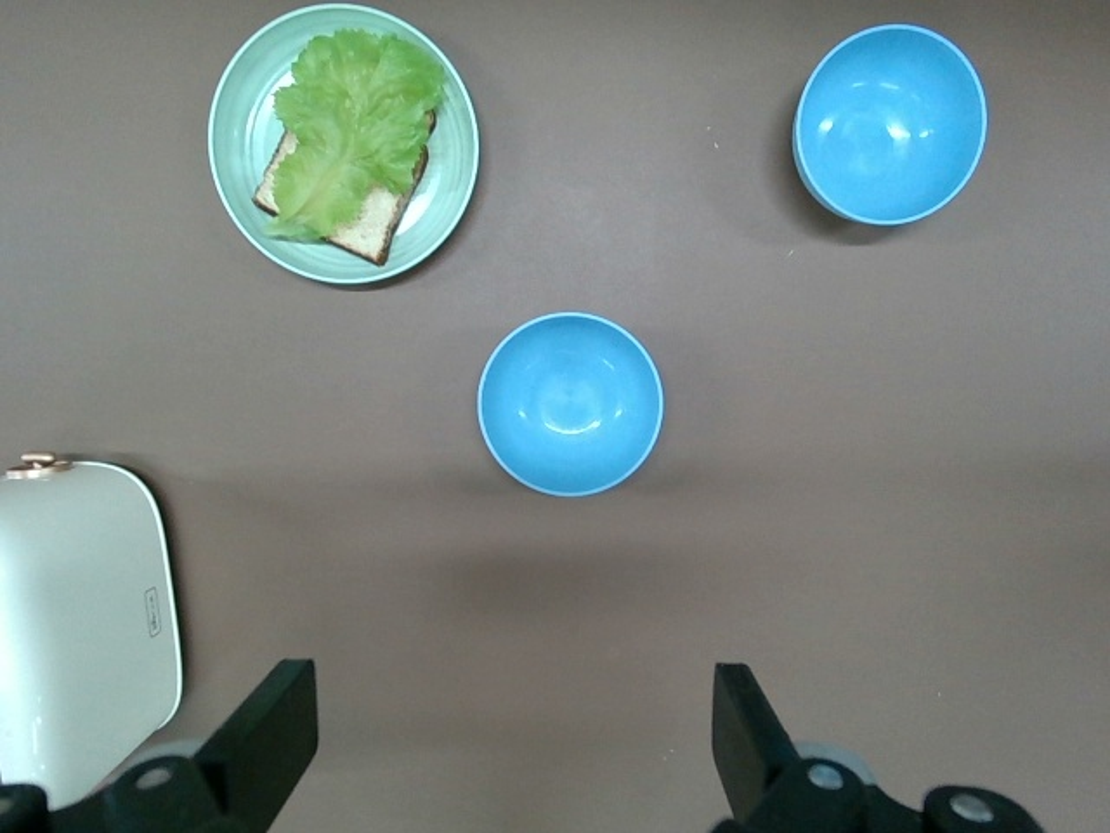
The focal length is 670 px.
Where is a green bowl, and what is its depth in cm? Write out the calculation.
Pixel: (245, 129)
Opposite edges: (208, 144), (477, 144)
Size in pixels = 477 - 208 = 269 px
True size ≈ 20.4 cm
Depth = focal length * true size / size in pixels = 670 * 20.4 / 269 = 50.8 cm
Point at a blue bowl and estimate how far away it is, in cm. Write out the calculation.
Pixel: (892, 108)
Opposite edges: (795, 124), (985, 124)
Size in pixels = 985 - 795 = 190 px
True size ≈ 13.2 cm
Depth = focal length * true size / size in pixels = 670 * 13.2 / 190 = 46.5 cm
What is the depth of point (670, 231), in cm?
53.3
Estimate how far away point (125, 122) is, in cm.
52.6
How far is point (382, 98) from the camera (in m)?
0.493
